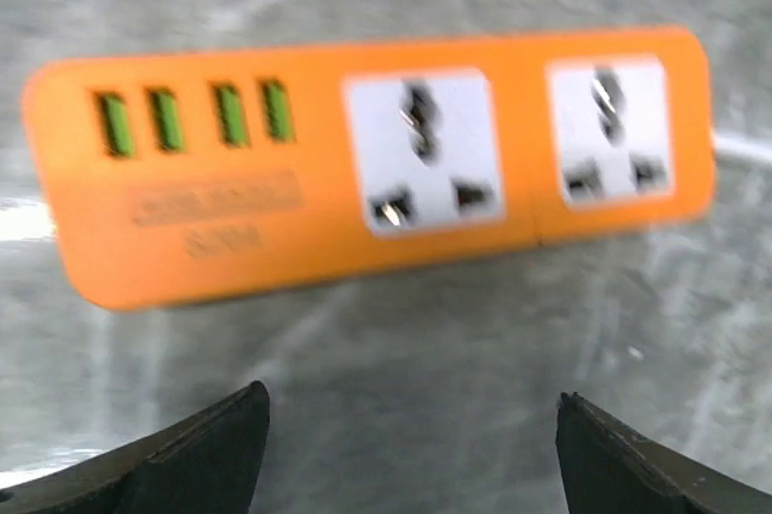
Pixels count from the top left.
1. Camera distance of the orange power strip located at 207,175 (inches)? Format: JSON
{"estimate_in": 4.5}
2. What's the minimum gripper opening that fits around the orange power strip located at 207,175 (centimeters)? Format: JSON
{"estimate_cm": 4.9}
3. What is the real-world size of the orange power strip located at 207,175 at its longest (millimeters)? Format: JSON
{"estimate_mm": 158}
